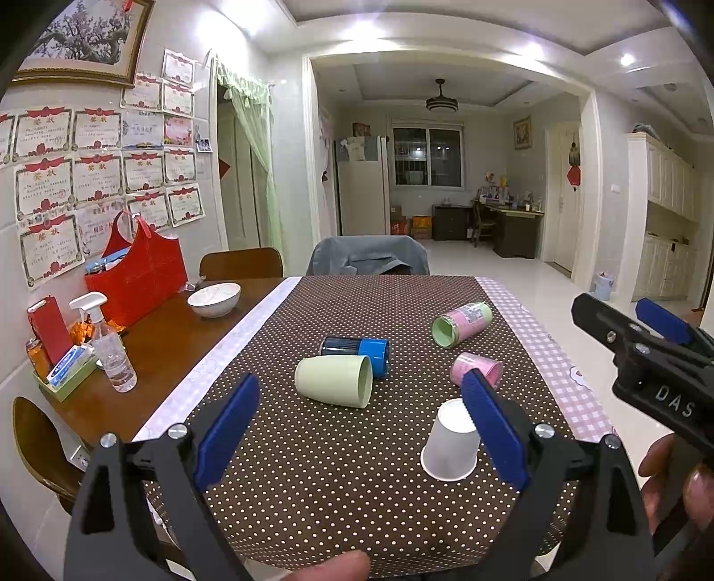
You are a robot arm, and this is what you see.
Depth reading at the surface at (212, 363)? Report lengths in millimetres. 501 millimetres
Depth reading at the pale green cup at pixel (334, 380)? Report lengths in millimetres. 368 millimetres
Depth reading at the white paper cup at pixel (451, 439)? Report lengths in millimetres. 247 millimetres
